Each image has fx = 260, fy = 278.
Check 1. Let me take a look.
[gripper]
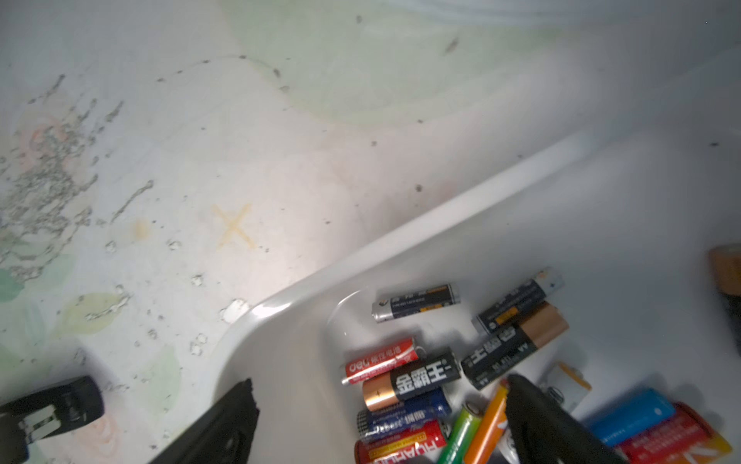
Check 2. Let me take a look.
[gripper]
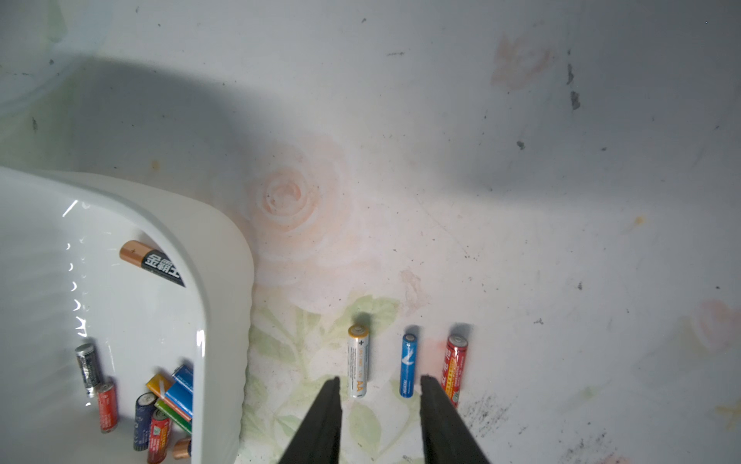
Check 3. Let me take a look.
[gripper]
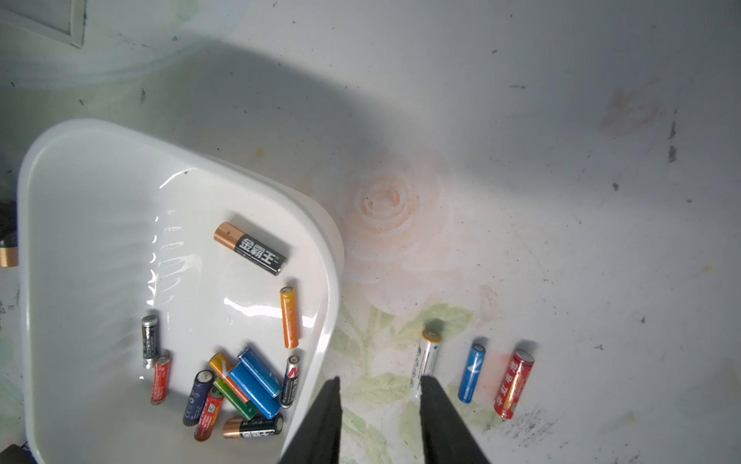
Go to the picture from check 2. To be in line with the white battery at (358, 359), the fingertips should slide 1 cm left.
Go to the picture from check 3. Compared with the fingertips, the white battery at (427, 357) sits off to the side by 4 cm right.
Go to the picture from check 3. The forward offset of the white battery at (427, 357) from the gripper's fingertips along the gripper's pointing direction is 7 cm.
